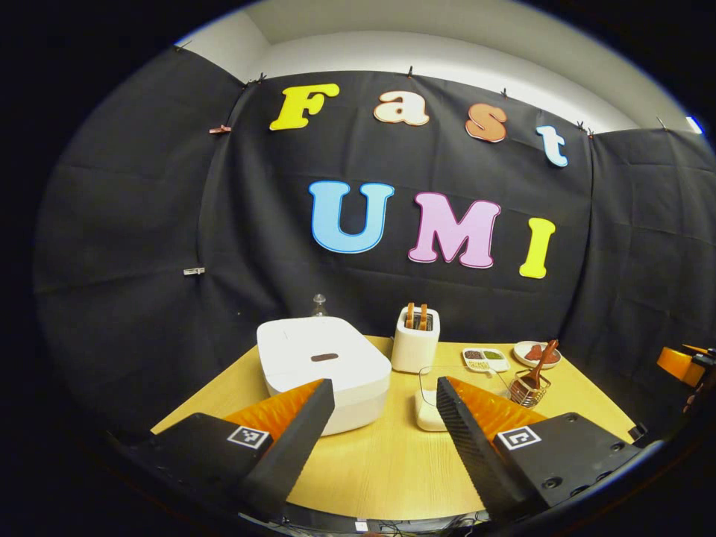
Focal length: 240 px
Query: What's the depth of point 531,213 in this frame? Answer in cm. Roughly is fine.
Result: Point 531,213 sits about 77 cm away.
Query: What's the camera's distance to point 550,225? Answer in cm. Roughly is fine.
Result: Maybe 74 cm.
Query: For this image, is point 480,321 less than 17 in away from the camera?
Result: No.
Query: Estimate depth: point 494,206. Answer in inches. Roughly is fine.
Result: 31 in or so.
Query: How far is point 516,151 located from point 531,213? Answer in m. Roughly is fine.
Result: Somewhere around 0.33 m.
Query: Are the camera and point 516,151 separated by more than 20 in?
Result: Yes.
